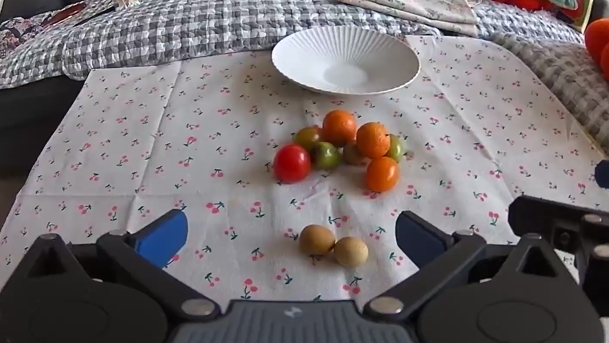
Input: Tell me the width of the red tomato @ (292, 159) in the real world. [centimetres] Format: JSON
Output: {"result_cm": 3.7}
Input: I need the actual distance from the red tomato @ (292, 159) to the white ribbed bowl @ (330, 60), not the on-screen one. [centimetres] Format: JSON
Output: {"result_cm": 24.9}
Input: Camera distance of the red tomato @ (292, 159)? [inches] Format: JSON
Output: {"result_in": 12.1}
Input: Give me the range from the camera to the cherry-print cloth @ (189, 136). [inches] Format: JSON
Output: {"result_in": 15.2}
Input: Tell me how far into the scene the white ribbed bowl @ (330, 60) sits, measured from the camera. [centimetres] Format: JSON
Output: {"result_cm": 50.1}
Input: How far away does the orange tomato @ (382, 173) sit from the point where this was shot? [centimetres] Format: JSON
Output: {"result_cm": 29.8}
